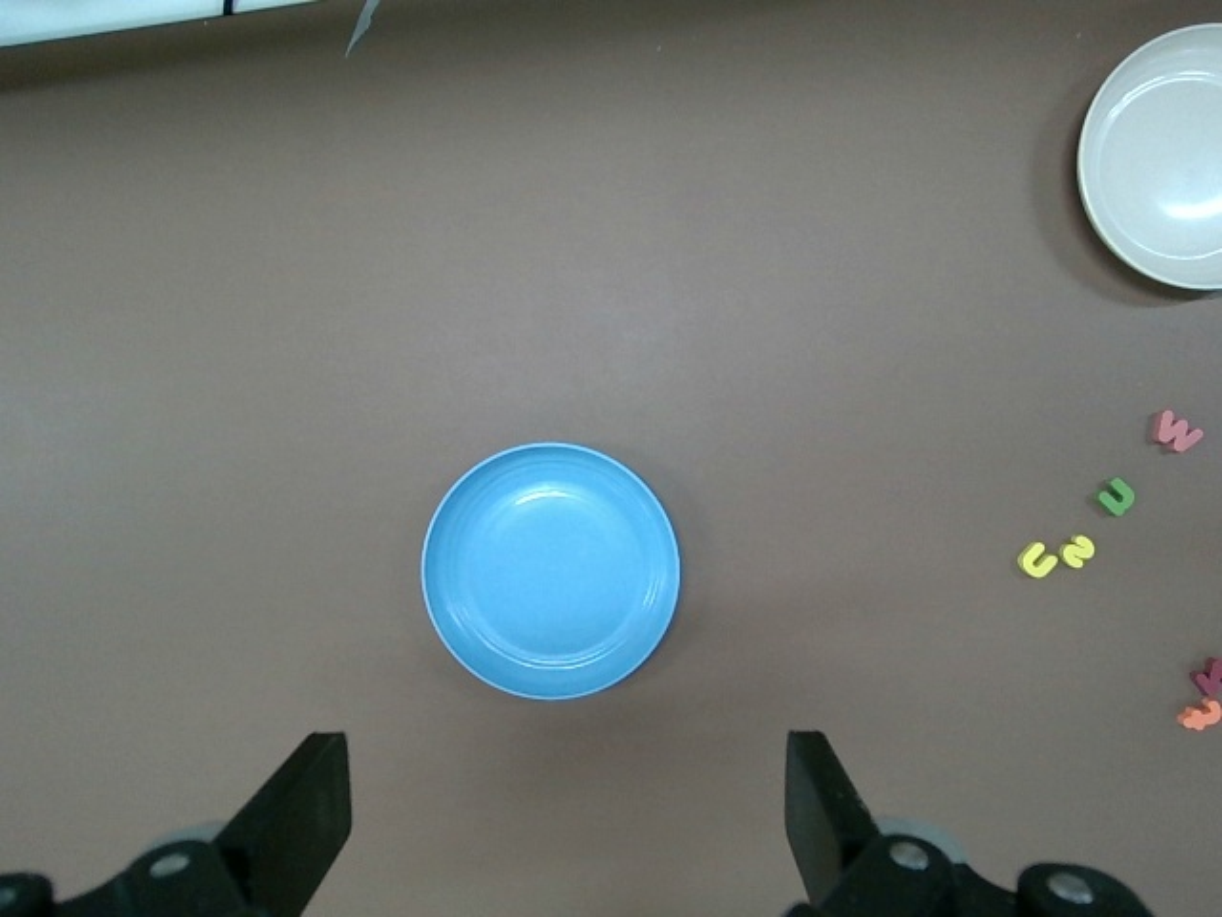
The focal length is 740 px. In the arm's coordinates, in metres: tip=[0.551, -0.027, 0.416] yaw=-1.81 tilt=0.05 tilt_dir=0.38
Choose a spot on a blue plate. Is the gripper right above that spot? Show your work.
Blue plate: at (548, 564)
Going straight down, the gripper lands at: (619, 520)
Error right in the picture ≈ -0.056 m
Error up in the picture ≈ -0.034 m
Picture right, in the arm's axes = (cos(yaw), sin(yaw)) = (cos(-1.81), sin(-1.81)) = (-0.237, -0.972)
Picture up, in the arm's axes = (-sin(yaw), cos(yaw)) = (0.972, -0.237)
Move = error right * picture right + error up * picture up = -0.056 * (-0.237, -0.972) + (-0.034) * (0.972, -0.237) = (-0.020, 0.062) m
Goal = tip + move = (0.551, -0.027) + (-0.020, 0.062) = (0.531, 0.035) m
Distance to move = sqrt((-0.020)^2 + 0.062^2) = 0.065 m
Lined up (within 0.02 m)? 0.065 >= 0.02, so no
